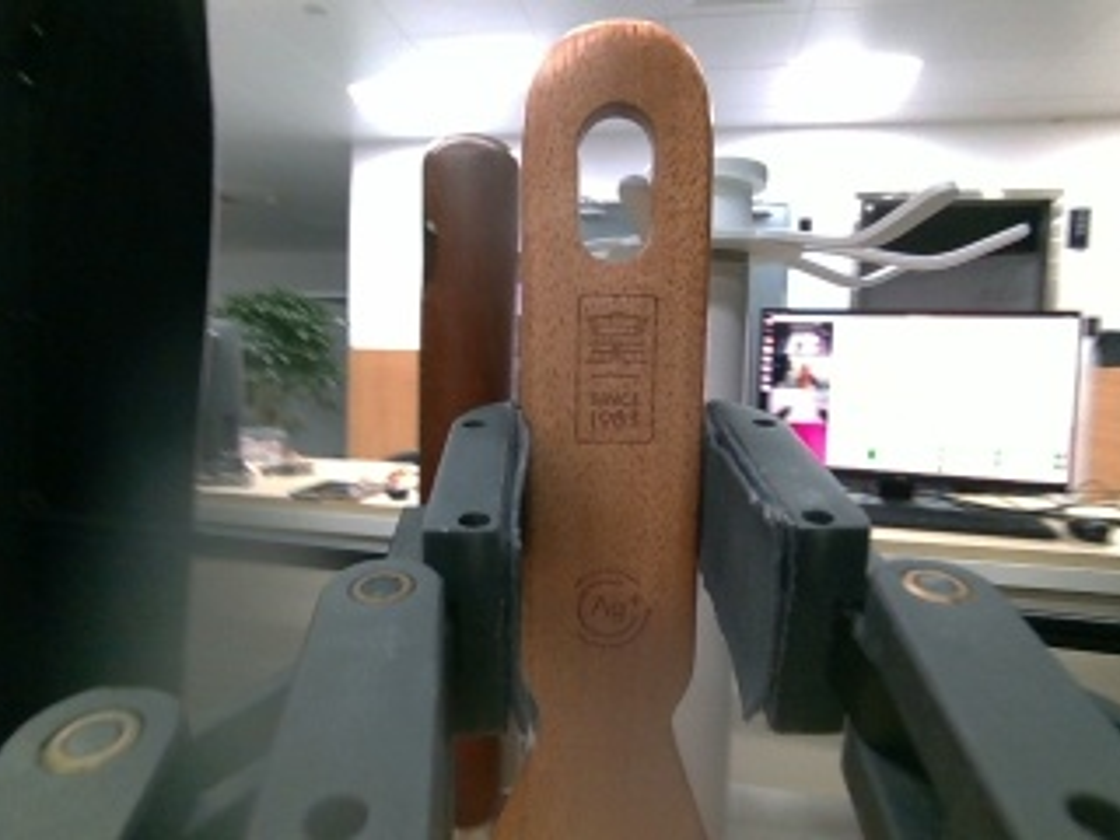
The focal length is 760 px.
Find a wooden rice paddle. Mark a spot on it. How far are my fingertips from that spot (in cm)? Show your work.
Where the fingertips would meet: at (603, 462), depth ≈ 11.2 cm
Wooden rice paddle: at (610, 313), depth ≈ 9.3 cm
Ahead = object depth - fingertip depth = 9.3 - 11.2 = -1.9 cm
Right of the fingertips ≈ -0.1 cm
Down from the fingertips ≈ -1.9 cm
Total distance = √(ahead² + right² + down²) = √((-1.9)² + (-0.1)² + (-1.9)²) = 2.7 cm
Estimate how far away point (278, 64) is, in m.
3.903
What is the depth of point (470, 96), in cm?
415.4
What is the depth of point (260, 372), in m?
4.635
